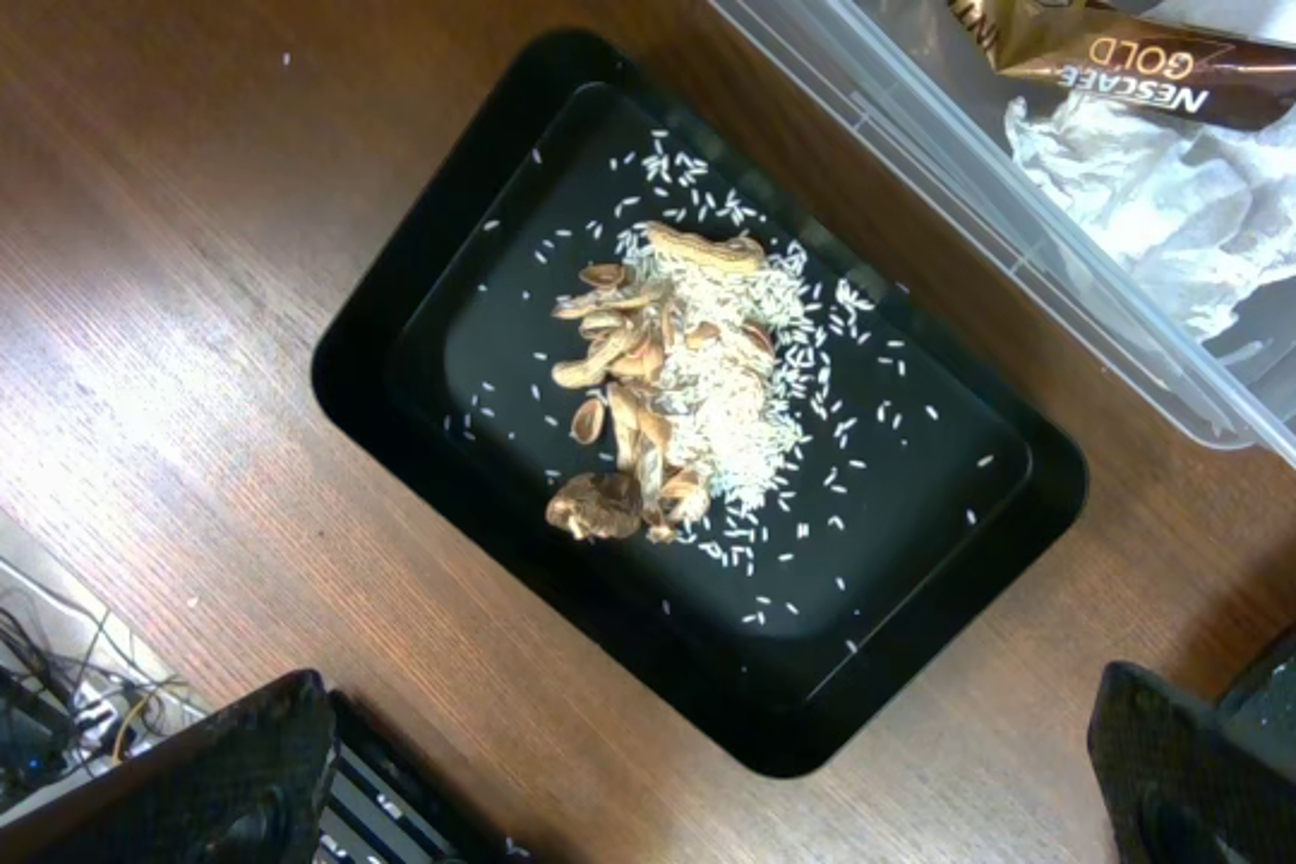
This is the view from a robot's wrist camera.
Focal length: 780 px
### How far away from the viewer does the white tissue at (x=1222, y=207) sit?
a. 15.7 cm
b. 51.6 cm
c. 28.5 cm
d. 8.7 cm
c.

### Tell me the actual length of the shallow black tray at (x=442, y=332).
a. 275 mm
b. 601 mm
a.

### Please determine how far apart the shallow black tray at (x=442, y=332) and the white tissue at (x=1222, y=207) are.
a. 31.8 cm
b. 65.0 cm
a.

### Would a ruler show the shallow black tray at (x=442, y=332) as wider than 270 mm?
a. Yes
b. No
b.

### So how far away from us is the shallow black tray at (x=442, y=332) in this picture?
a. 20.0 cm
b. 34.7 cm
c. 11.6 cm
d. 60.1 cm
b.

